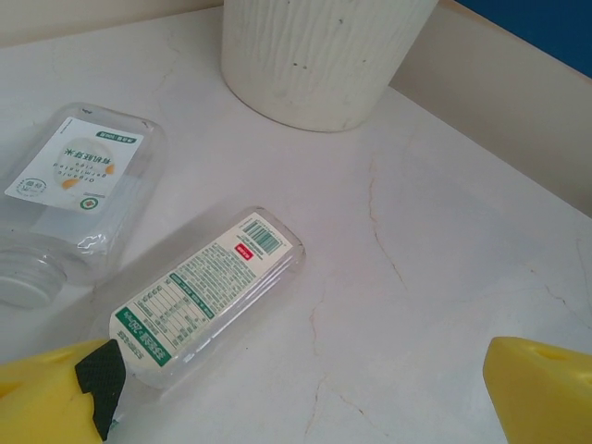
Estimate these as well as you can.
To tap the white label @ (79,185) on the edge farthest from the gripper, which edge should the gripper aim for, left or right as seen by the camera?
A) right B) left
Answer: B
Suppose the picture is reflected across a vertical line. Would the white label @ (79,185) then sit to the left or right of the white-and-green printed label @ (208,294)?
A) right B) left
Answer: A
